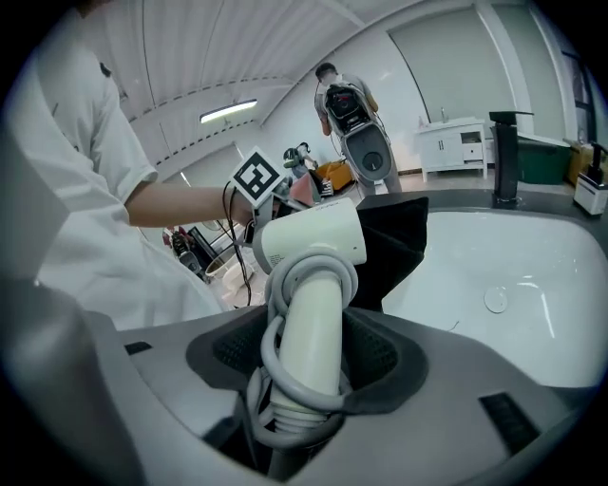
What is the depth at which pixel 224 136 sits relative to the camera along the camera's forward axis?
10.943 feet

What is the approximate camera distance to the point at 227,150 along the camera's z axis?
3.55 m

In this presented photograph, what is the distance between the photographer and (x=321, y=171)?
3227 mm

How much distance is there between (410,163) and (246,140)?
440.9 centimetres

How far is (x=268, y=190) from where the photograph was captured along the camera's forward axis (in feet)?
0.64

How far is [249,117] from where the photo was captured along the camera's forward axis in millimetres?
3314

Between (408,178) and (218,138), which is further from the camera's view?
(218,138)

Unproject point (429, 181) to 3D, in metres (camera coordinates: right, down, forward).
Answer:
(1.912, -0.870, 1.736)

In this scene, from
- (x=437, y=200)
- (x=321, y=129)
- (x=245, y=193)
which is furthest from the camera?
(x=321, y=129)

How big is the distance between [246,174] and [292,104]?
4141 millimetres

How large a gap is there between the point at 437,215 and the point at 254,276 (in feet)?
7.00

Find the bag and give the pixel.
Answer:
(393, 241)

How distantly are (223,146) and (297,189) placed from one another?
3966mm

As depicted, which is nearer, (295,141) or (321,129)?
(321,129)

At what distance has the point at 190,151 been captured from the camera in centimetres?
287.3

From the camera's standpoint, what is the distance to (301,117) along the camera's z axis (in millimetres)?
2903

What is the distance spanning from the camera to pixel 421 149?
61.00 inches

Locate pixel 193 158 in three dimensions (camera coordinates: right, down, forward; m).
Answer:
(-3.036, -2.154, 2.988)
